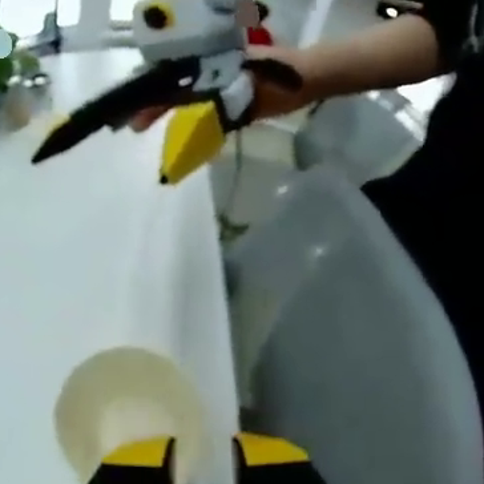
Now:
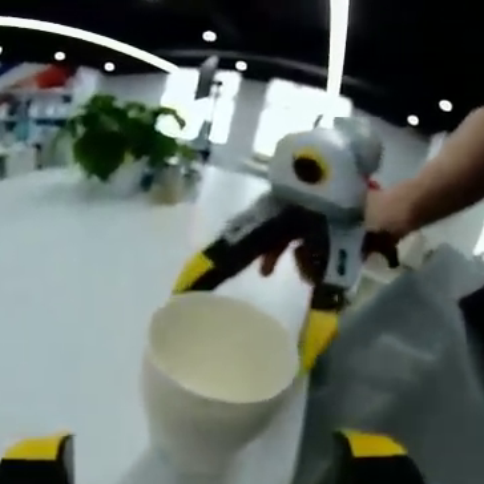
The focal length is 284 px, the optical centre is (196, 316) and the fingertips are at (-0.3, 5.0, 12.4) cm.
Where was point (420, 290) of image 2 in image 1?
[328, 195]
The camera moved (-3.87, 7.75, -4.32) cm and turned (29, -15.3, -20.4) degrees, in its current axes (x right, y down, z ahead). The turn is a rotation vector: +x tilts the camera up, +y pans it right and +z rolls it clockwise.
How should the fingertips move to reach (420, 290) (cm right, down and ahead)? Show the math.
In image 1: (328, 195)
Lens distortion: large, but it mostly cancels out here
With the camera's turn undone = (328, 195) rotated by (-29, 15.3, 20.4) degrees = (441, 411)
Parallax in y = 411 - 290 = 121 px
Pixels from centre = 411 - 316 = 95 px
Depth = (focal length · move down - pixels from centre · move ahead) / parallax = (284 · 7.75 - 95 · (-4.32)) / 121 = (2201 - (-410.4)) / 121 = 2611.4 / 121 = 21.6 cm
Right of the camera ≈ 22.4 cm
Down from the camera ≈ -2.6 cm
From the fingertips = (right, down, depth) - fingertips = (22.4, -2.6, 21.6) - (-0.3, 5.0, 12.4) = (22.7, -7.6, 9.2) cm
Between the fingers? no
